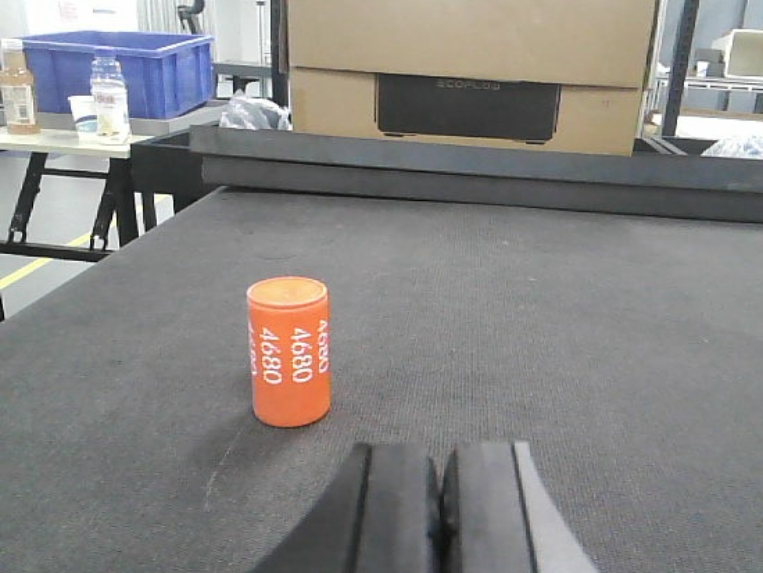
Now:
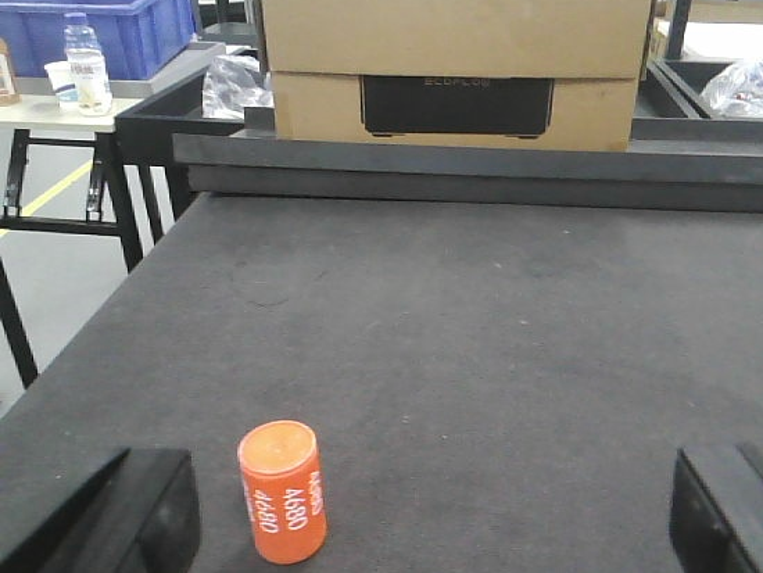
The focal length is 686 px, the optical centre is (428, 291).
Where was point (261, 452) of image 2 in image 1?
[271, 294]
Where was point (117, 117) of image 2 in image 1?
[133, 144]
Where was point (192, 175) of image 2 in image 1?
[205, 167]
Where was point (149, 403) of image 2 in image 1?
[149, 315]
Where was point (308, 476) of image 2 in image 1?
[318, 322]
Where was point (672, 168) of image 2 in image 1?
[674, 173]
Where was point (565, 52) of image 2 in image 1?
[571, 58]
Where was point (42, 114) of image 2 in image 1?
[60, 141]
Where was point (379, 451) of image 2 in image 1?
[385, 356]
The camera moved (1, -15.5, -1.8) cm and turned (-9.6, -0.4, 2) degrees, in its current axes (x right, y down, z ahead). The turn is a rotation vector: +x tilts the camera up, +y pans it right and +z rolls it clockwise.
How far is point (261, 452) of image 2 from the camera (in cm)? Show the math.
Match in image 1: (271, 294)
Lens distortion: small
With the camera's turn undone = (271, 294) rotated by (9.6, 0.4, -2) degrees = (272, 184)
Disparity in y = 184 − 452 = -268 px
Pixels from centre = 184 − 291 = -107 px
Depth = (focal length × move down − pixels from centre × move ahead) ÷ disparity = (686 × (-15.5) − (-107) × (-1.8)) ÷ (-268) = (-10633 − 192.6) ÷ (-268) = -10825.6 ÷ (-268) = 40.4 cm
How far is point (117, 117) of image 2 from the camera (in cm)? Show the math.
Match in image 1: (133, 144)
Lens distortion: small
With the camera's turn undone = (133, 144) rotated by (9.6, 0.4, -2) degrees = (117, 30)
Disparity in y = 30 − 117 = -87 px
Pixels from centre = 30 − 291 = -261 px
Depth = (focal length × move down − pixels from centre × move ahead) ÷ disparity = (686 × (-15.5) − (-261) × (-1.8)) ÷ (-87) = (-10633 − 469.8) ÷ (-87) = -11102.8 ÷ (-87) = 127.6 cm
